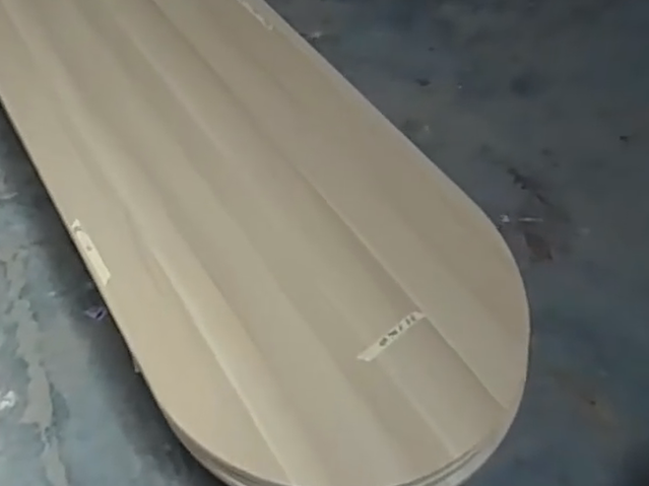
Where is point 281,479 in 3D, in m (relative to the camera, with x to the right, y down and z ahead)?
(-0.074, 0.394, 1.109)

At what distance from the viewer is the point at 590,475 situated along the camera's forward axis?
1571 mm

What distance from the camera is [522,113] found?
2.332 metres

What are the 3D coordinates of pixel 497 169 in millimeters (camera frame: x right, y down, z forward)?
(571, -248, 2148)

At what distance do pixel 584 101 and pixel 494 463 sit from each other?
142.4cm

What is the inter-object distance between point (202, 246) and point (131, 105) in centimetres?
47.7

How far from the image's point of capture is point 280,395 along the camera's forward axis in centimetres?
118.2

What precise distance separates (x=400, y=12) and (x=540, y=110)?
0.672m

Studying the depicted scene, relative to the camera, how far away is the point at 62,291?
170.1 centimetres

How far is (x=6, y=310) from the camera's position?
1.694 meters

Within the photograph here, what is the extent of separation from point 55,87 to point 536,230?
4.692ft

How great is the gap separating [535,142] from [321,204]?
45.87 inches

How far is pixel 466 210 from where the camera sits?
4.661 ft

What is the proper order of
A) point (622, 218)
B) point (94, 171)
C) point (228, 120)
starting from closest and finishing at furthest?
point (94, 171), point (228, 120), point (622, 218)

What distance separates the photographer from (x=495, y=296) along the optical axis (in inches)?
53.52

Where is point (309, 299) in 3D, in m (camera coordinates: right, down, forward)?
(-0.033, 0.112, 1.302)

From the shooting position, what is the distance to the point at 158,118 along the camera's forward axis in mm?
1558

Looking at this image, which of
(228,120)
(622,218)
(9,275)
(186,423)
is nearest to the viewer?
(186,423)

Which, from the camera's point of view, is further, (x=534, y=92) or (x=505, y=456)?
(x=534, y=92)

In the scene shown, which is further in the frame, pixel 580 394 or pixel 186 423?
pixel 580 394

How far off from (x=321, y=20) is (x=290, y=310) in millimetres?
1631

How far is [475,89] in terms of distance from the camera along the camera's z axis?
2425mm

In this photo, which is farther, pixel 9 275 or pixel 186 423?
pixel 9 275
